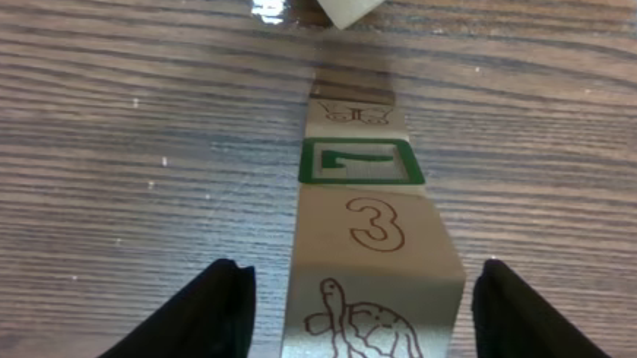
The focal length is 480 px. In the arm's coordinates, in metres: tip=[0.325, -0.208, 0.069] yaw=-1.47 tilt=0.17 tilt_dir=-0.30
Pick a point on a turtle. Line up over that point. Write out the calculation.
Turtle: pixel (373, 336)
Going straight down, the gripper lands at: (343, 287)
Offset right in the image ≈ 0.005 m
Offset up in the image ≈ -0.001 m
Image right, in the arm's axes = (cos(yaw), sin(yaw)) = (cos(-1.47), sin(-1.47)) = (0.101, -0.995)
Image up, in the arm's axes = (-sin(yaw), cos(yaw)) = (0.995, 0.101)
Move = offset right × image right + offset up × image up = 0.005 × (0.101, -0.995) + (-0.001) × (0.995, 0.101) = (0.000, -0.005) m
New position = tip + move = (0.325, -0.208) + (0.000, -0.005) = (0.325, -0.213) m
Length of the move = √(0.000² + (-0.005)²) = 0.005 m
Lined up before the move (within 0.02 m)? 0.005 < 0.02, so yes
